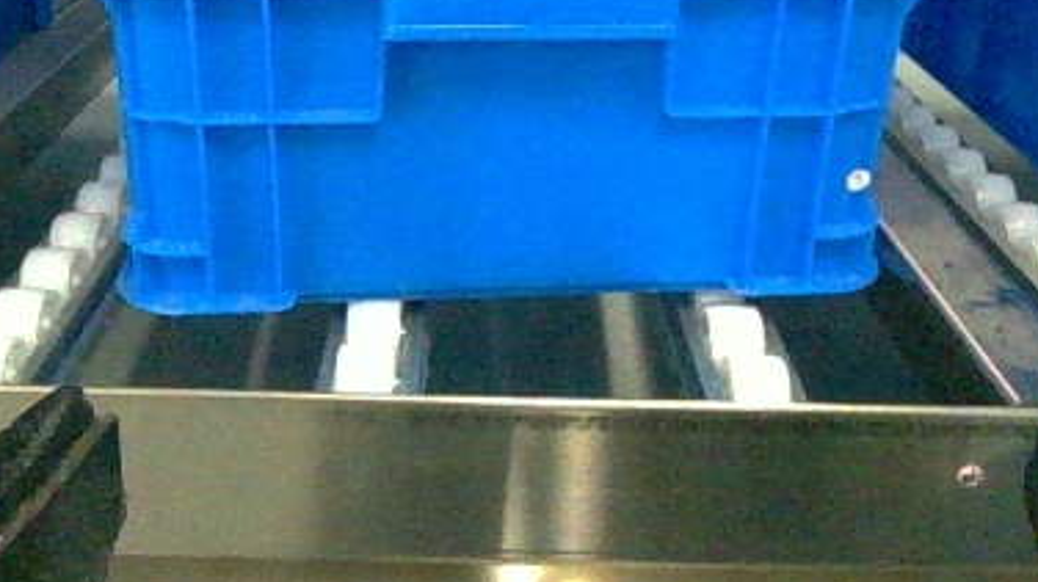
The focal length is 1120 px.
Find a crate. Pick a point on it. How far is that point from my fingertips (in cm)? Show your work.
Where the fingertips would meet: pixel (578, 390), depth ≈ 10.0 cm
Crate: pixel (423, 37), depth ≈ 37.9 cm
Ahead = object depth - fingertip depth = 37.9 - 10.0 = 27.9 cm
Right of the fingertips ≈ -2.9 cm
Down from the fingertips ≈ -5.7 cm
Total distance = √(ahead² + right² + down²) = √(27.9² + (-2.9)² + (-5.7)²) = 28.6 cm
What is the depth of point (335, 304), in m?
0.456
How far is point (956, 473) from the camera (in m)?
0.368
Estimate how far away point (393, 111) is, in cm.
40.7
